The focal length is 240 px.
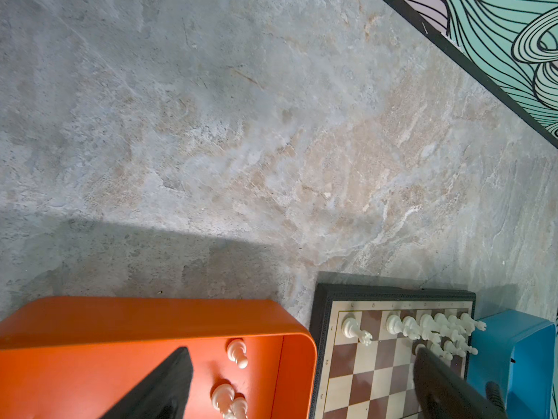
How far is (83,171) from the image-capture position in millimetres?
170

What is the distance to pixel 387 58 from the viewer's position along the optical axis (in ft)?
0.902

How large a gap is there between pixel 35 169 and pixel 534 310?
0.794 m

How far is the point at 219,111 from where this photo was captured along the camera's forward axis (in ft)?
0.665

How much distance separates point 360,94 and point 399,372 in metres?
0.303

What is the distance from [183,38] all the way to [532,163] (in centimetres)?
62.5

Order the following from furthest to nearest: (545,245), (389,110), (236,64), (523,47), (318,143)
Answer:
(545,245), (523,47), (389,110), (318,143), (236,64)

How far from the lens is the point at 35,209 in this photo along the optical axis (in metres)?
0.162

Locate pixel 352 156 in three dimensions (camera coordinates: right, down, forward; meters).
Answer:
(0.079, -0.052, 0.258)

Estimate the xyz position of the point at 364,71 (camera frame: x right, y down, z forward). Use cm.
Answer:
(9.4, -13.9, 26.2)

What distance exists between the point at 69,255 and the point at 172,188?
7.1cm

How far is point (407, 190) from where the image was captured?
295 millimetres

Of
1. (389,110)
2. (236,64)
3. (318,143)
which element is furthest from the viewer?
(389,110)

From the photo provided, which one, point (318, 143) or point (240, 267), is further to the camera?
point (318, 143)

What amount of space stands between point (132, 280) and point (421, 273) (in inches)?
12.65

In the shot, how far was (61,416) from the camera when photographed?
164 mm

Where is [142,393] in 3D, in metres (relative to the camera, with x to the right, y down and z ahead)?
(-0.038, 0.049, 0.072)

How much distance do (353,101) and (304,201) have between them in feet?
0.376

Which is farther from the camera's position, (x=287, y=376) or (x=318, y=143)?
(x=318, y=143)

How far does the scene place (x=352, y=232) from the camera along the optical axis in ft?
0.853

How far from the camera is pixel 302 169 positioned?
23.4 centimetres

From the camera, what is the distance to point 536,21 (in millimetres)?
301

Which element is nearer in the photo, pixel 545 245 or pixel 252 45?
pixel 252 45
